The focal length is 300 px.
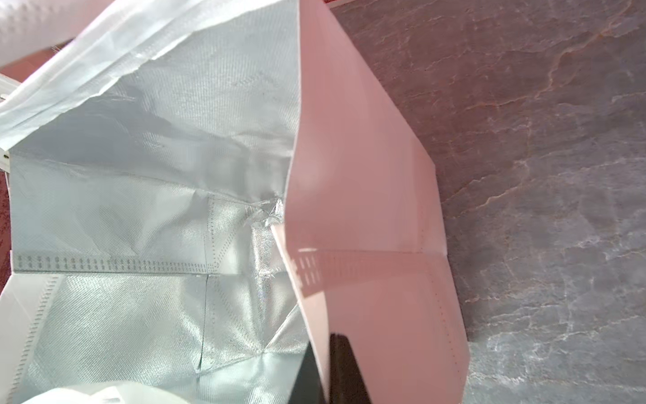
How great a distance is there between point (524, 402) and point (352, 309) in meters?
0.260

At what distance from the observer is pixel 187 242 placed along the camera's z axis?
307 millimetres

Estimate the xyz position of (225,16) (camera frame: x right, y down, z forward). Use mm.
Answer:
(-33, -59, 99)

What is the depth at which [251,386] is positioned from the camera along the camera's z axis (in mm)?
335

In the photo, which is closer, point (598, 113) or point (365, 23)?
point (598, 113)

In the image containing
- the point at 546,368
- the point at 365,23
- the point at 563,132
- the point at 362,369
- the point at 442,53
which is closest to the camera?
the point at 362,369

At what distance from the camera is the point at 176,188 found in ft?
0.938

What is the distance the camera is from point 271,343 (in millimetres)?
343

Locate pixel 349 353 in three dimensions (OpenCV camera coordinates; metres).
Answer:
(0.007, 0.038, 0.085)

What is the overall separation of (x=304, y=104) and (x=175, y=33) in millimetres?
56

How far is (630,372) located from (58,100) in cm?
39.7

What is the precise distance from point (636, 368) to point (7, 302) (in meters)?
0.445

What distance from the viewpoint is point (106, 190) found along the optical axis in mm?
227

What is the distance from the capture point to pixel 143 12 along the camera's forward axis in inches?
3.53

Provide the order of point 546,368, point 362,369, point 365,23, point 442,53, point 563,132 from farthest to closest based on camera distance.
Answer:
1. point 365,23
2. point 442,53
3. point 563,132
4. point 546,368
5. point 362,369

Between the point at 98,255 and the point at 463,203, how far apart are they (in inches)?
12.72

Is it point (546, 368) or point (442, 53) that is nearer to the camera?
point (546, 368)

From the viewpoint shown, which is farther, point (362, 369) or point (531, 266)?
point (531, 266)

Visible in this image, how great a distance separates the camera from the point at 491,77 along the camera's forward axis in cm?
32.2

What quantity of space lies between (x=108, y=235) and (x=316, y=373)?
0.219 metres

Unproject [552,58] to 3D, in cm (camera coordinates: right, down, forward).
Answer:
(23.4, -13.7, 30.0)

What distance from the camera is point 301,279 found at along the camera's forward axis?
0.083 meters

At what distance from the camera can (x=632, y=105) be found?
265 millimetres
